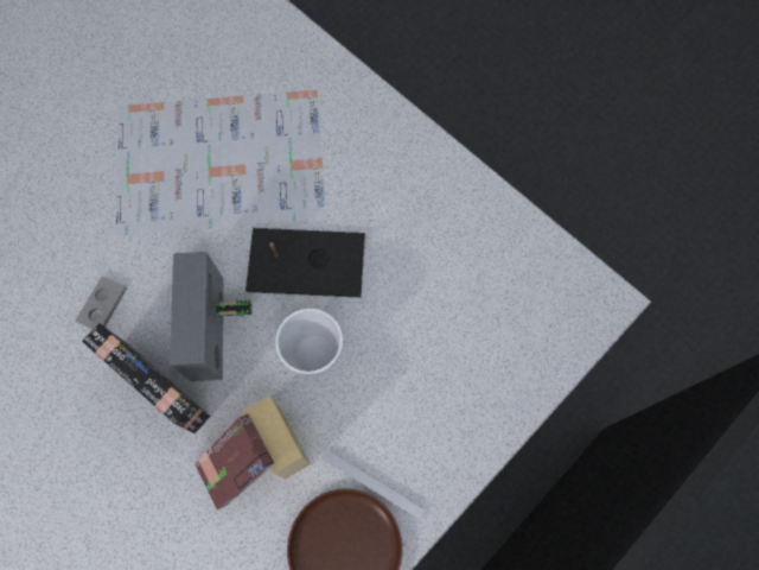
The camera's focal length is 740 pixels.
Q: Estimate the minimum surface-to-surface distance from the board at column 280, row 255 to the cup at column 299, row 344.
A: 5.2 centimeters
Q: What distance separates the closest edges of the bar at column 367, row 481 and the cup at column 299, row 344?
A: 9.4 centimeters
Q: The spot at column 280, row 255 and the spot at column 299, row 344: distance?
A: 12.8 centimeters
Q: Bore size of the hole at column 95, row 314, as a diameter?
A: 1.8 centimeters
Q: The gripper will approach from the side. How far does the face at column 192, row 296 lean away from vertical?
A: 90 degrees
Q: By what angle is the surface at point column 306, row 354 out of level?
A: 0 degrees
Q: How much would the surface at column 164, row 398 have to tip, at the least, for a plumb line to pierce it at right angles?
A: 0 degrees
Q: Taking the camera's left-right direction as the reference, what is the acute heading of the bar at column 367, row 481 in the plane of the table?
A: 31 degrees
